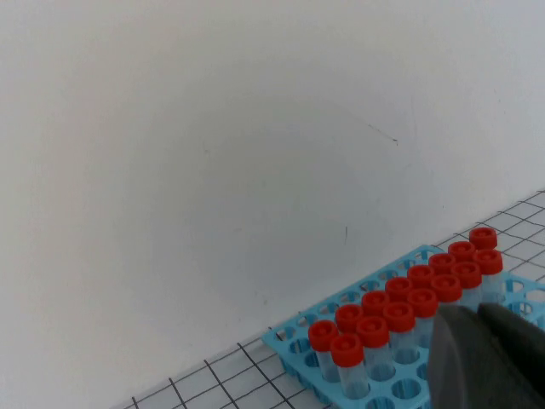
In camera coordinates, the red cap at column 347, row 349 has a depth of 49.0 cm.
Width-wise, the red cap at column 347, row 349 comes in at 2.9 cm.
